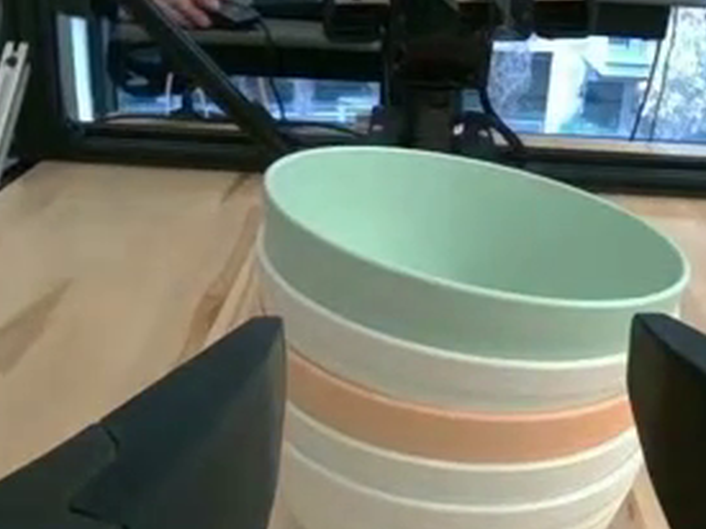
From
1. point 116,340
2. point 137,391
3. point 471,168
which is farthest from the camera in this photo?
point 116,340

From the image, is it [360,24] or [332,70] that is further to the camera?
[332,70]

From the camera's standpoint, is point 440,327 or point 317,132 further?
point 317,132

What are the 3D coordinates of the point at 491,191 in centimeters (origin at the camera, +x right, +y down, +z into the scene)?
(5.9, -3.1, 35.3)

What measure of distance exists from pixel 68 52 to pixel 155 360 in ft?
1.379

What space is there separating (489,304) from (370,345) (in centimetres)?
3.7

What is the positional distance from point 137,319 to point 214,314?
1.81 inches

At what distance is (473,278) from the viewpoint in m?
0.353

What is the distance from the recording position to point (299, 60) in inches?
44.58

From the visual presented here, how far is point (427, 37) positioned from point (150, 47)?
394 mm

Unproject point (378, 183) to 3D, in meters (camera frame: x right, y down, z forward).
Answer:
(0.011, -0.033, 0.341)

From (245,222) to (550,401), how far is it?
457 millimetres

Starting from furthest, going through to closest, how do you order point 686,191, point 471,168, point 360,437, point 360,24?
point 686,191 > point 360,24 > point 471,168 > point 360,437

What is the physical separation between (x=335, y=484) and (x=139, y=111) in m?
0.716

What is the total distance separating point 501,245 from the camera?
35.2cm

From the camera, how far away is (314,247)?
0.243 meters

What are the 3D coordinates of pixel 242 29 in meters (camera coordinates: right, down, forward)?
(-0.150, -0.321, 1.129)

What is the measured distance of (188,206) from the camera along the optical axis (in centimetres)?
69.3

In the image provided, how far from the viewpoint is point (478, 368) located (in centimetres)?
23.2

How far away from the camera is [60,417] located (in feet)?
1.374

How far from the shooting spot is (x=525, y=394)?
0.774 ft

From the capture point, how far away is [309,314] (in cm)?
24.9

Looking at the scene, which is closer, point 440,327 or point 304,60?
point 440,327
